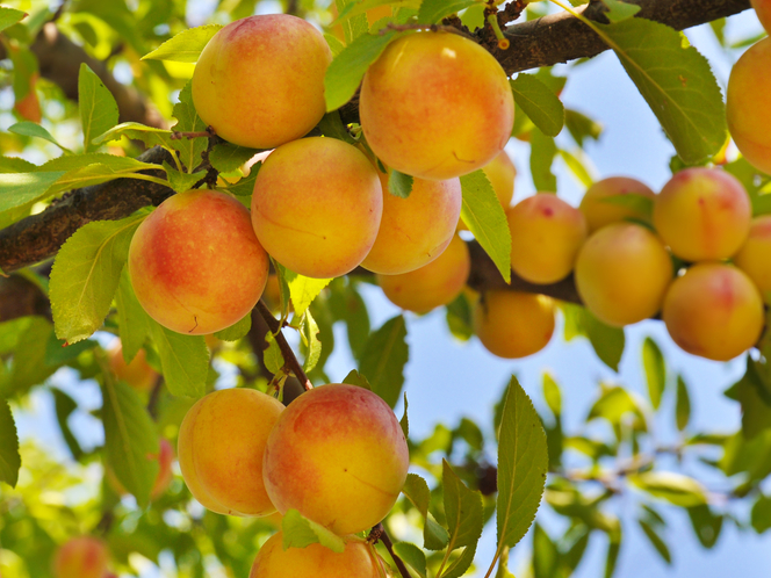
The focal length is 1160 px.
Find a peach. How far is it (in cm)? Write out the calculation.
Position in the image: (337, 457)
Edge pixels: (329, 528), (345, 384)
Size in pixels = sqrt((345 - 329)**2 + (528 - 384)**2) = 145 px
Physical size ~ 4.0 cm
Depth = focal length * physical size / size in pixels = 1160 * 4.0 / 145 = 32.0 cm
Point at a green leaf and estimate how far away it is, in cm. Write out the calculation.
Position in the image: (485, 218)
Edge pixels: (469, 173), (509, 281)
Size in pixels = sqrt((509 - 469)**2 + (281 - 173)**2) = 115 px
Physical size ~ 3.5 cm
Depth = focal length * physical size / size in pixels = 1160 * 3.5 / 115 = 35.3 cm
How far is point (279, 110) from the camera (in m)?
0.306
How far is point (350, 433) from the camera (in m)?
0.317
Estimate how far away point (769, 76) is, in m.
0.292
